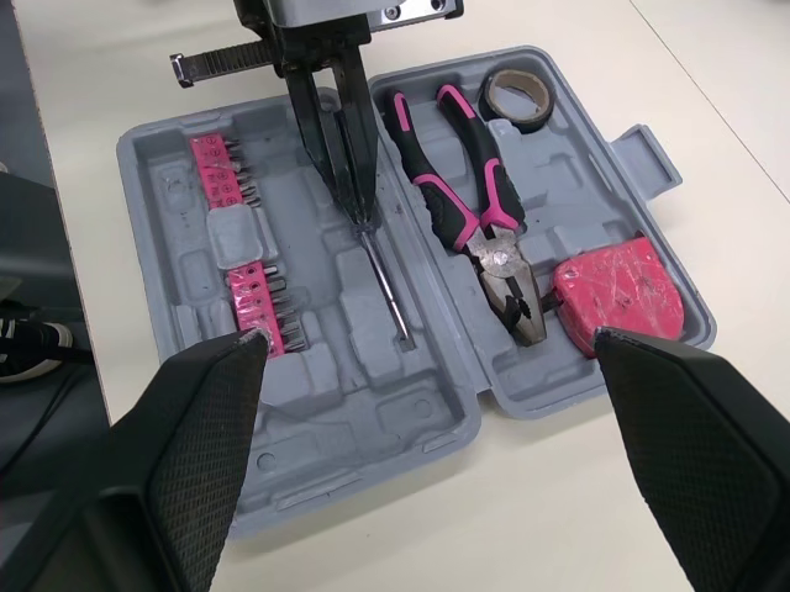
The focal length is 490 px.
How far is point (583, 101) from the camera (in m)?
0.300
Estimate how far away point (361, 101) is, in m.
0.209
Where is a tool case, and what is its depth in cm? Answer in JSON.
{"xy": [358, 412], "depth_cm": 20.9}
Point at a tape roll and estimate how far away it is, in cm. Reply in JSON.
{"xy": [522, 80], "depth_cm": 28.7}
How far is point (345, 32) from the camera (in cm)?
18.8
